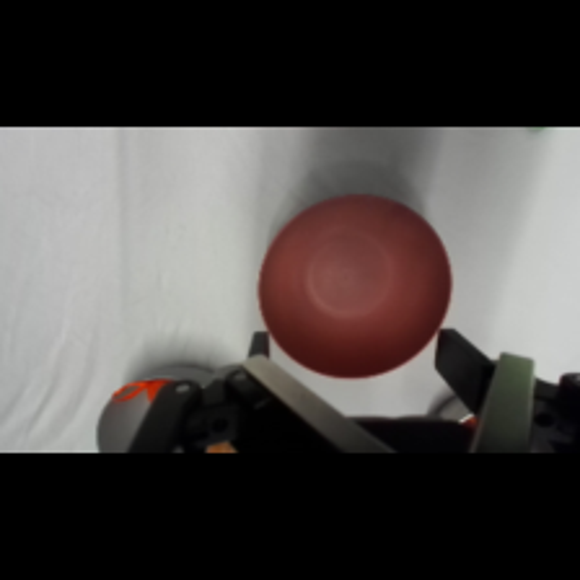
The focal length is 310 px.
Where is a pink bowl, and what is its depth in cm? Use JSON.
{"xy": [353, 286], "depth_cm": 33.9}
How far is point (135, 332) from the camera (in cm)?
37.5
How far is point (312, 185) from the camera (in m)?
0.319
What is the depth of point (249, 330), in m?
0.366
